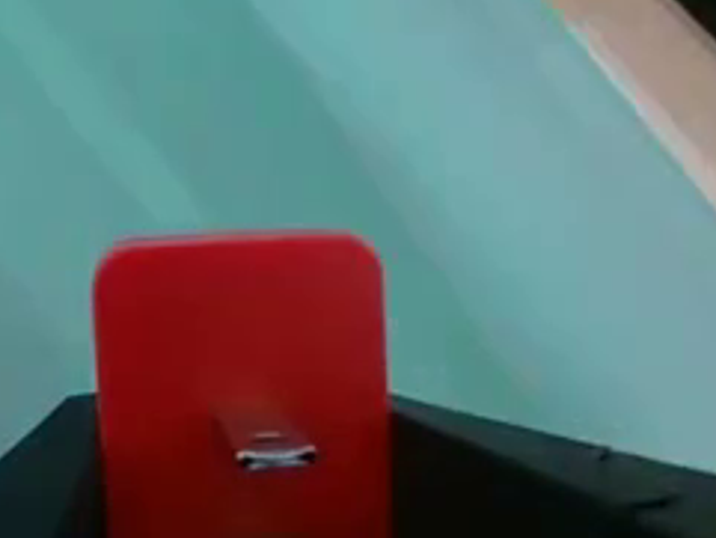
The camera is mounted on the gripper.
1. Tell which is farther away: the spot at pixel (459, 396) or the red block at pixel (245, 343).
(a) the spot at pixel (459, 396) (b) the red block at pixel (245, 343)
(a)
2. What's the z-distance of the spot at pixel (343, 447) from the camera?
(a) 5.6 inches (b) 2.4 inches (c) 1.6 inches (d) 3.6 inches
(d)
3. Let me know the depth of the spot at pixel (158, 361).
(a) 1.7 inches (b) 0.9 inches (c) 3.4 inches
(c)
